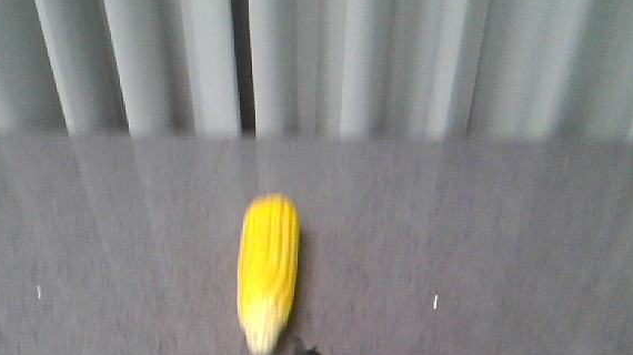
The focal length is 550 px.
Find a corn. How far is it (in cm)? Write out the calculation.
Position in the image: (268, 261)
Edge pixels: (238, 274), (296, 277)
Size in pixels = sqrt((296 - 238)^2 + (277 - 274)^2) = 58 px
Real size: about 4.6 cm
Distance = focal length * real size / size in pixels = 550 * 4.6 / 58 = 43.6 cm
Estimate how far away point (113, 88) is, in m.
0.750
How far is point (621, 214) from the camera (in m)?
0.556
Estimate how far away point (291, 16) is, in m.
0.658
